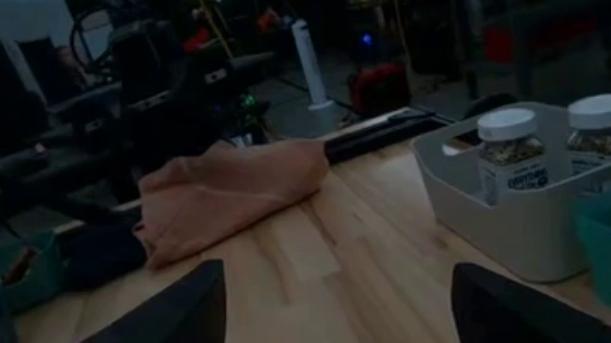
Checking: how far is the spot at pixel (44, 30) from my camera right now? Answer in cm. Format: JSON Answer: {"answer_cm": 396.0}
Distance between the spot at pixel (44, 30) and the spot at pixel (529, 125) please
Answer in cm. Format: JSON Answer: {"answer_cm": 432.5}
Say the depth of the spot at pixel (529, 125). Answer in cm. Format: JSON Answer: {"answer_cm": 39.8}
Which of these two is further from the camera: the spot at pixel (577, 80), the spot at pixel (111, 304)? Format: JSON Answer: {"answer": "spot at pixel (577, 80)"}
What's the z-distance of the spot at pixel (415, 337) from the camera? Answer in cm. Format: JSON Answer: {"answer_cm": 35.7}
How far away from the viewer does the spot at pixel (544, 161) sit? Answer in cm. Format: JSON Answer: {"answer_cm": 41.7}
